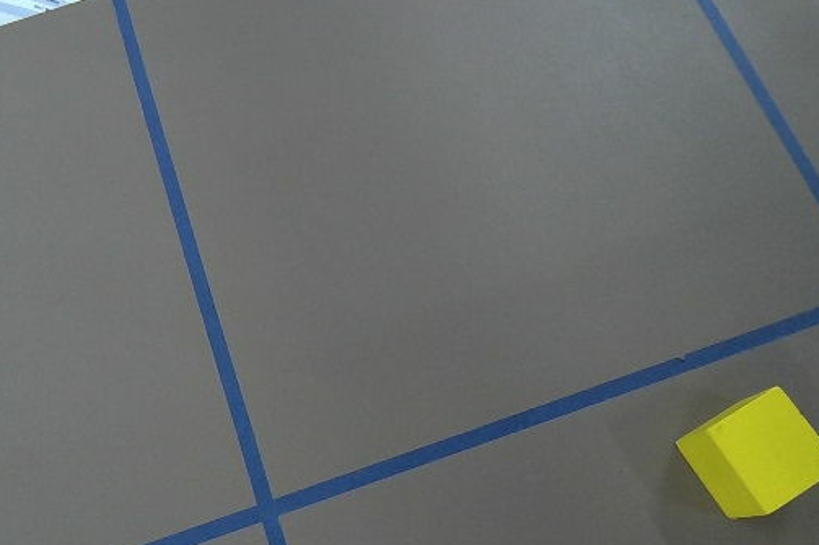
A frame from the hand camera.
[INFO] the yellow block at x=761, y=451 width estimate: 6.5 cm
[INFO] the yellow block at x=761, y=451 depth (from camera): 39.8 cm
